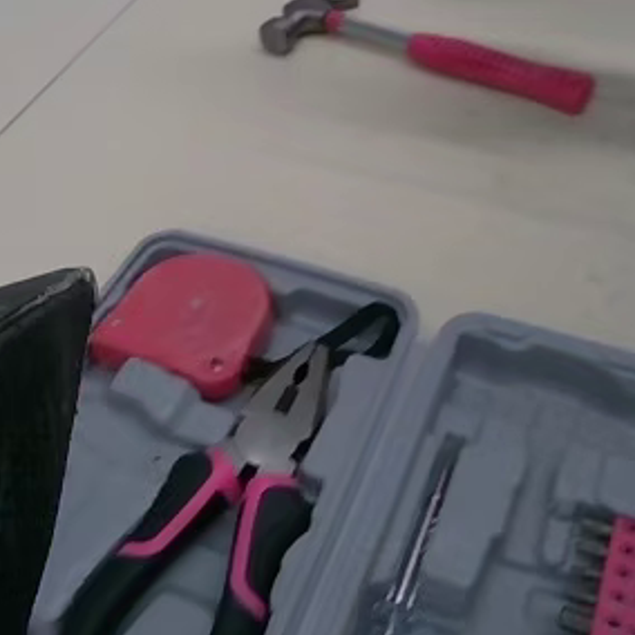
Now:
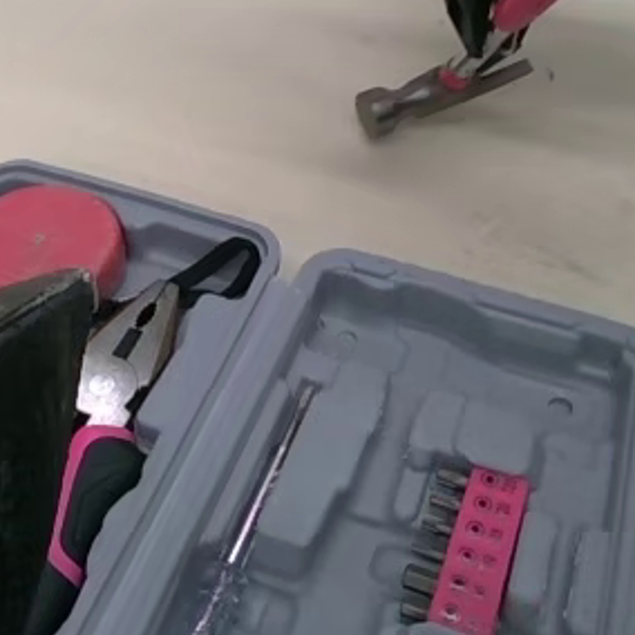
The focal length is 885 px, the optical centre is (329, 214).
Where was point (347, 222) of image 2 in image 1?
[472, 286]
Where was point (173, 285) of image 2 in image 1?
[322, 345]
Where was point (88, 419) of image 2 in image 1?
[257, 469]
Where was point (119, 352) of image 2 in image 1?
[280, 407]
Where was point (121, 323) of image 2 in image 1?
[279, 381]
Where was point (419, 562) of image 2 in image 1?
[571, 604]
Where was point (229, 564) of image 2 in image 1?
[396, 604]
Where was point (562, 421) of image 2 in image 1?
out of view
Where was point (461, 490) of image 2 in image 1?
[606, 538]
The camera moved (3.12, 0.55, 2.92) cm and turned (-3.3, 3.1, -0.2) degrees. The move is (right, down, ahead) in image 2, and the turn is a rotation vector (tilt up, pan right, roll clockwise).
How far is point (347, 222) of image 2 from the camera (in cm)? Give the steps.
In image 1: (472, 286)
Lens distortion: small
Without the rotation = (472, 286) rotated by (3.3, -3.1, 0.2) degrees = (423, 235)
Parallax in x = 423 - 347 = 76 px
Pixels from centre = 423 - 329 = 94 px
Depth = (focal length * move right - pixels from centre * move ahead) / parallax = (885 * 3.12 - 94 * 2.92) / 76 = (2761.2 - 274.48) / 76 = 2486.72 / 76 = 32.7 cm
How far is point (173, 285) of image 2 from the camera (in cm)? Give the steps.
In image 1: (322, 345)
Lens distortion: small
Without the rotation = (322, 345) rotated by (3.3, -3.1, 0.2) degrees = (274, 293)
Parallax in x = 274 - 173 = 101 px
Pixels from centre = 274 - 329 = -55 px
Depth = (focal length * move right - pixels from centre * move ahead) / parallax = (885 * 3.12 - (-55) * 2.92) / 101 = (2761.2 - (-160.6)) / 101 = 2921.8 / 101 = 28.9 cm
